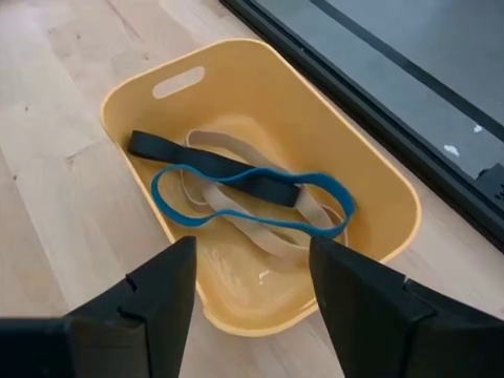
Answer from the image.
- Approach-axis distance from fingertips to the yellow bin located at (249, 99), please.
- 220mm
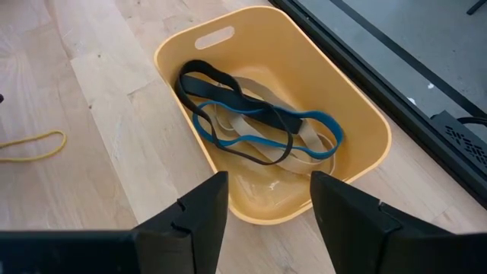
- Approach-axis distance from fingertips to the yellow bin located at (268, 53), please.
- 217mm
